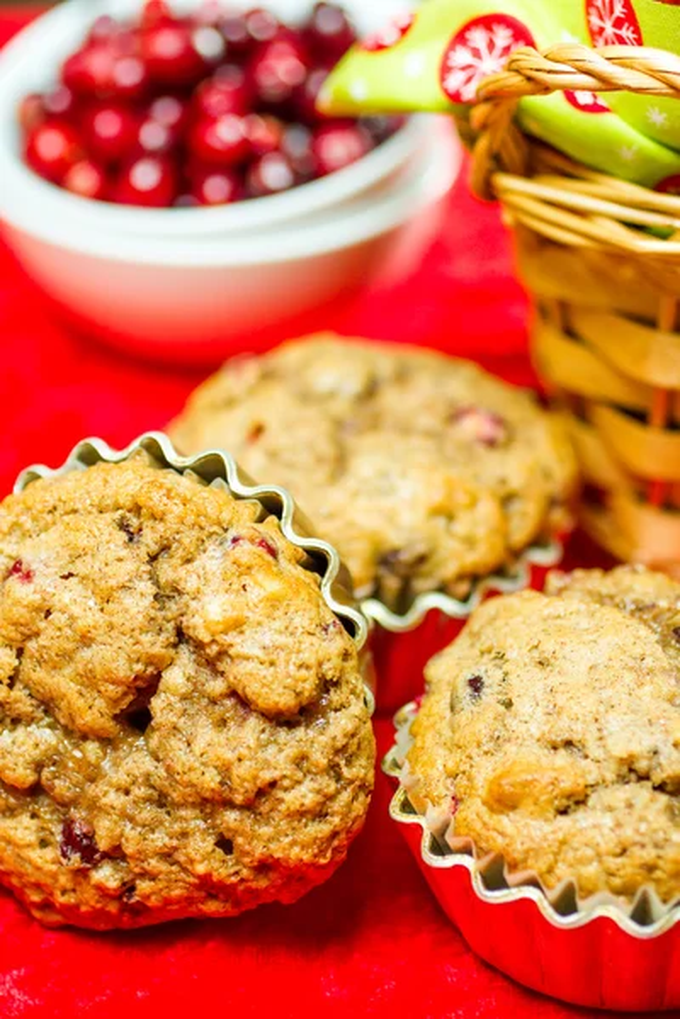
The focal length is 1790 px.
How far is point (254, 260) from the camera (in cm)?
37.4
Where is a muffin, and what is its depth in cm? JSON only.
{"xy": [391, 457], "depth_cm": 32.6}
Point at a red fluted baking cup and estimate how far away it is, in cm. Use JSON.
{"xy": [439, 624], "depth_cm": 31.8}
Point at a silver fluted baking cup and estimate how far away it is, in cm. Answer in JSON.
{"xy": [238, 489], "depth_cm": 28.0}
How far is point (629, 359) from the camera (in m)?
0.31
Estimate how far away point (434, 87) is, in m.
0.31
